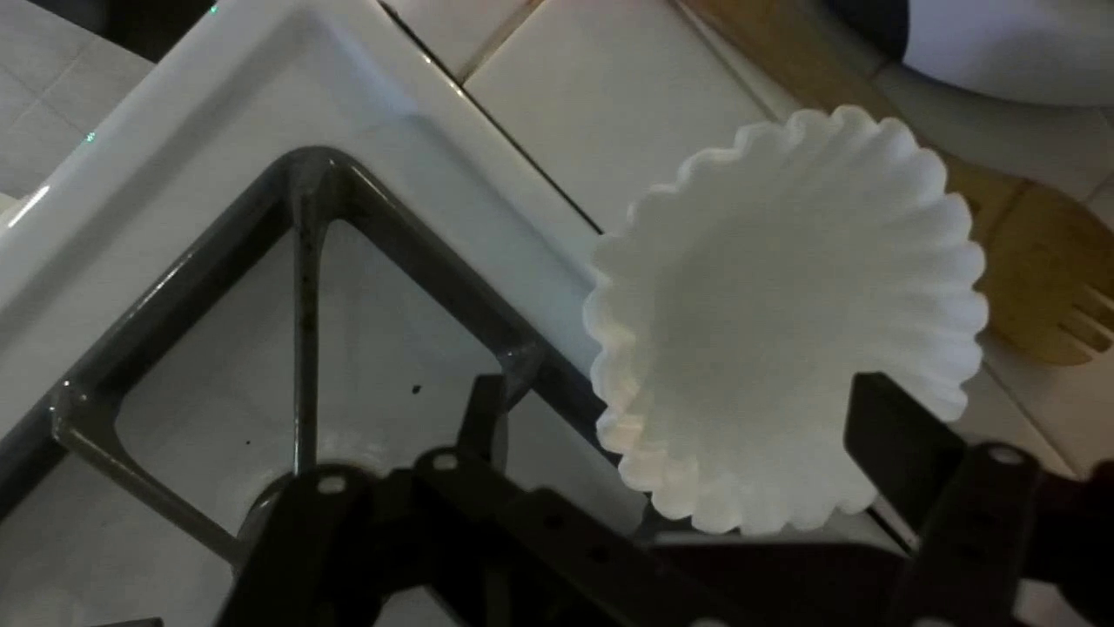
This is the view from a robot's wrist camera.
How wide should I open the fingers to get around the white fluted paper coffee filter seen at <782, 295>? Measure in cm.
13.8 centimeters
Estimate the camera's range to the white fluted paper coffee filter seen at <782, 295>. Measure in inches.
10.7 inches
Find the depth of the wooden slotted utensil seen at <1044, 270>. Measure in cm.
28.2 centimeters
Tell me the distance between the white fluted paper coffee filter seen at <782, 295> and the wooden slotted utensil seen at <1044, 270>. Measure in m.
0.120 meters
